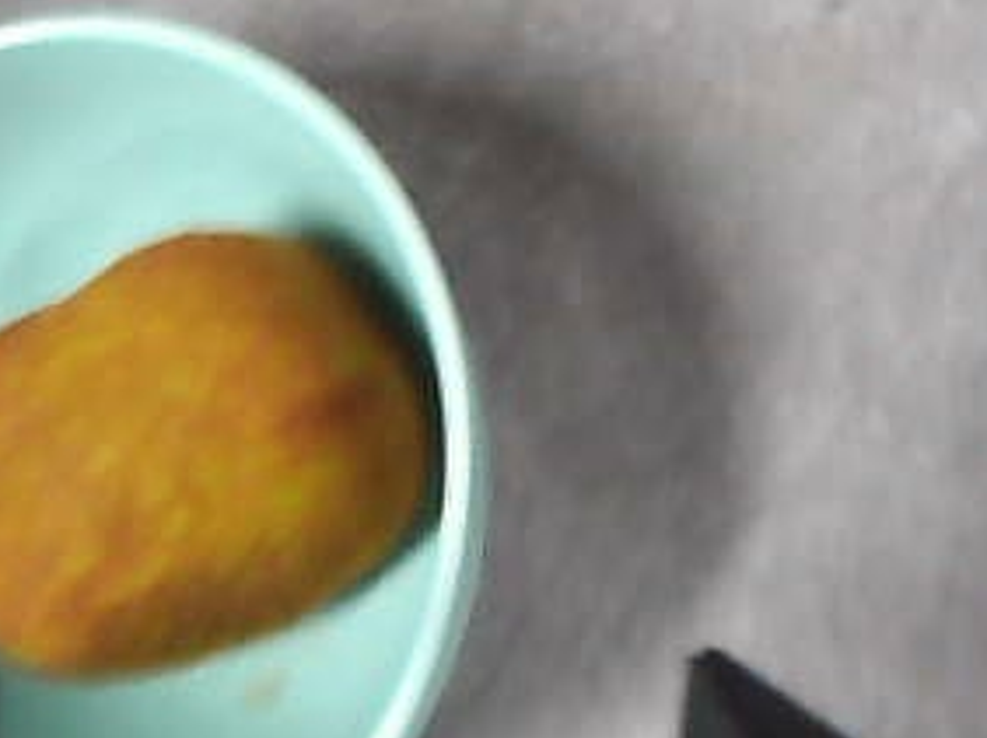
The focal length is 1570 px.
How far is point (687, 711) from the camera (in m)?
0.118
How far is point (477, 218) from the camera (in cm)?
24.0
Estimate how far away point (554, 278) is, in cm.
23.4
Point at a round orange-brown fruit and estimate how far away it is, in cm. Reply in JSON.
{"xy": [187, 445], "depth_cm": 19.9}
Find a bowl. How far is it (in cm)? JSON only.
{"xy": [26, 155], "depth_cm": 22.6}
